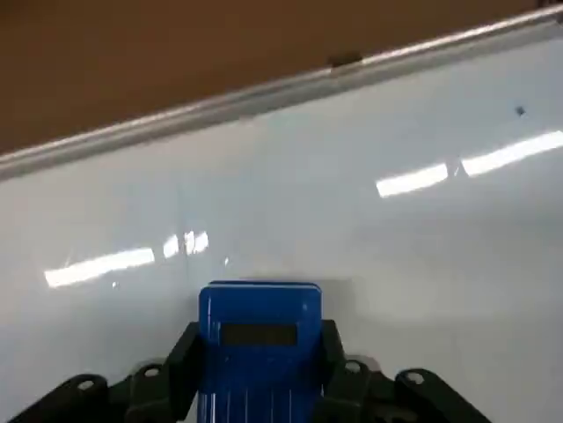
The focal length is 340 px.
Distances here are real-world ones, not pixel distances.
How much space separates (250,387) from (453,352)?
10.5 cm

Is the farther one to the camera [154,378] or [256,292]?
[256,292]

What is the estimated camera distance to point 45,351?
194 mm

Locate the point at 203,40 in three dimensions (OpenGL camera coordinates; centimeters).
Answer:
(-4.9, 10.8, -21.2)

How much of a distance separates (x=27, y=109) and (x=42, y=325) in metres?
0.138

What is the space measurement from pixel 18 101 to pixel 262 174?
0.175 metres

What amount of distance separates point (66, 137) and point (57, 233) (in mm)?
58

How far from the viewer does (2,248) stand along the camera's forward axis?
0.203 m

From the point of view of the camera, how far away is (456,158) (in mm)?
176

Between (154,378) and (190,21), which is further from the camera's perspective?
(190,21)

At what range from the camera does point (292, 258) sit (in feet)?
0.599

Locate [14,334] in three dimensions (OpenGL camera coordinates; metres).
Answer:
(-0.156, -0.071, -0.197)

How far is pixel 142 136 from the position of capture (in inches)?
7.73

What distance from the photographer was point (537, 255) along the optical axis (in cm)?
16.7

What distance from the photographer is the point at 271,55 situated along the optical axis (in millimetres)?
206

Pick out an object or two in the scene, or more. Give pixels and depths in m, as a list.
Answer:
- blue eraser [259, 338]: 0.128 m

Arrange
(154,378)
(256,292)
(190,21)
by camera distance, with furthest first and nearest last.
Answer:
(190,21) > (256,292) > (154,378)

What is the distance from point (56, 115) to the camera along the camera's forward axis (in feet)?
0.717
